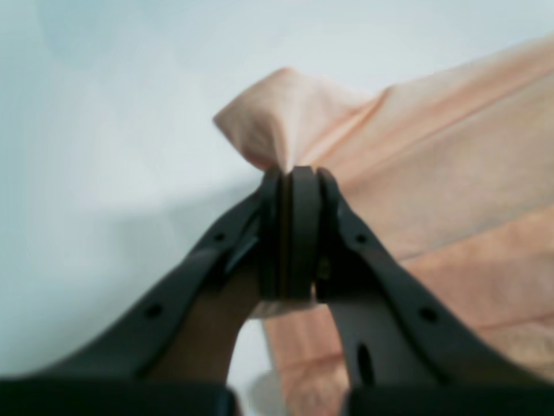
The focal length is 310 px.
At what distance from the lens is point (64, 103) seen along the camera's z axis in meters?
0.24

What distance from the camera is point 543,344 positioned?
14.5 cm

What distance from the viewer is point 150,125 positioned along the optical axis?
222 mm

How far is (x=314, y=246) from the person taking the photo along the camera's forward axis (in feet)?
0.31

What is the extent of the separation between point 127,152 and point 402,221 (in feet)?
0.61

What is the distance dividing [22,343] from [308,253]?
22.2 centimetres

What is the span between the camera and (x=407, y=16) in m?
0.21

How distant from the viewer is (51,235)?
22.0 centimetres

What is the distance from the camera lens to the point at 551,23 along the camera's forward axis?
18.6 centimetres

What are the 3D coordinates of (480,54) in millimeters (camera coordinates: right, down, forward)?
(126, -95, 188)

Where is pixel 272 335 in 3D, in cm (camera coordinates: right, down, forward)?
(-0.2, 7.2, 17.7)

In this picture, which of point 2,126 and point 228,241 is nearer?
point 228,241

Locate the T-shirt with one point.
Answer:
[493,191]

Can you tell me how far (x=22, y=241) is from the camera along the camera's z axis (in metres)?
0.22

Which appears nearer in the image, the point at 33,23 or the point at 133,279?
the point at 133,279

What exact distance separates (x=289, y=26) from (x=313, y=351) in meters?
0.21

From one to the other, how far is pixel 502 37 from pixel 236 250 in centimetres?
21.9

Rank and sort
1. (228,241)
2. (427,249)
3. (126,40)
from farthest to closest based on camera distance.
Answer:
(126,40) → (427,249) → (228,241)
